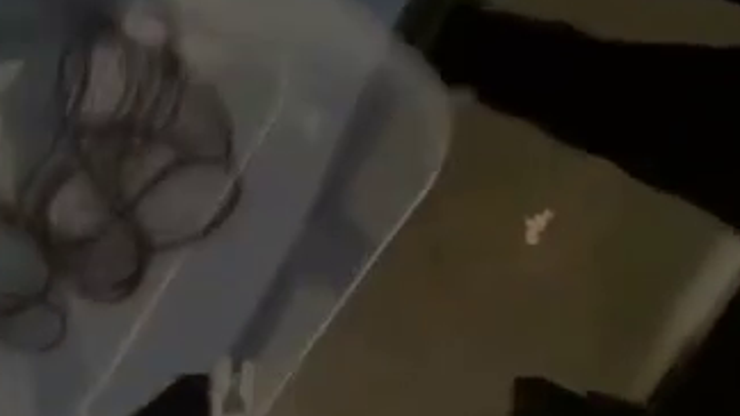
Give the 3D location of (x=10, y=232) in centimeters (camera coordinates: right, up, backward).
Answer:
(-12.1, -0.8, -23.8)

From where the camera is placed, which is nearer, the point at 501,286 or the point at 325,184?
the point at 325,184

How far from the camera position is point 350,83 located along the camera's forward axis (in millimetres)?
284

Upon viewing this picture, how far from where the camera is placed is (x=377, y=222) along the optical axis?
0.317 m

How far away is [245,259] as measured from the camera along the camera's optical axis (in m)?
0.290

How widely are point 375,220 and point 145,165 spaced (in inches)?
4.06

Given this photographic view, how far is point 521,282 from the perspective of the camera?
4.259 ft

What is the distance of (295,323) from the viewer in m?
0.316

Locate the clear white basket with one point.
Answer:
(21, 204)

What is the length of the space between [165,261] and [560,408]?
0.680 ft

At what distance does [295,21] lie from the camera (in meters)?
0.264

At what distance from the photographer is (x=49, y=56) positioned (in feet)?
0.740

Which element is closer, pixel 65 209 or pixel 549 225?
pixel 65 209

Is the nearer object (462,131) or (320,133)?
(320,133)

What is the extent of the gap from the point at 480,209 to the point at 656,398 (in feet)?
2.340

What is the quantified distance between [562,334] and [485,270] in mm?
270

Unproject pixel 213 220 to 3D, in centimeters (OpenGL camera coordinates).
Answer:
(-5.9, -0.5, -27.7)

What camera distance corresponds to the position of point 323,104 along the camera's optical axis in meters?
0.282
